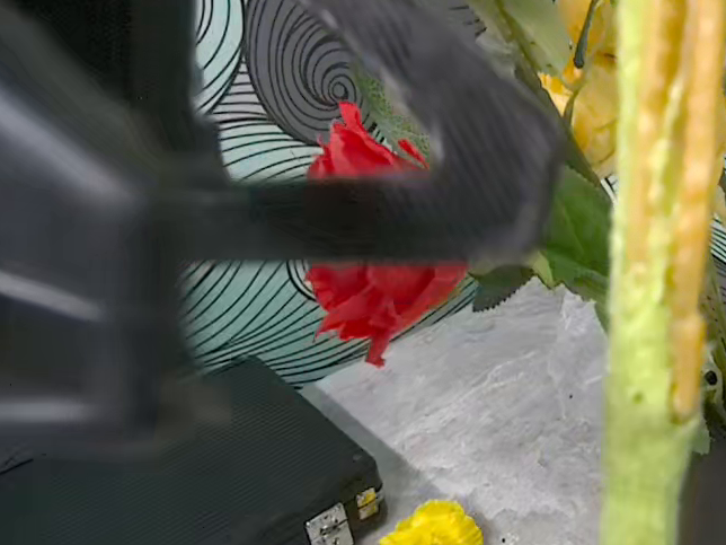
The spot at pixel column 260, row 508 has a depth from the camera of five hundred sixty millimetres.
Looking through the camera, the spot at pixel column 483, row 237 is about ninety-seven millimetres away.
The depth at the spot at pixel column 259, row 88 is seven hundred fifty millimetres.
Of the spot at pixel column 286, row 469 and the spot at pixel column 506, row 403, the one with the larger depth is the spot at pixel column 506, row 403.
The spot at pixel column 269, row 110 lies at roughly seven hundred fifty-eight millimetres from the camera.
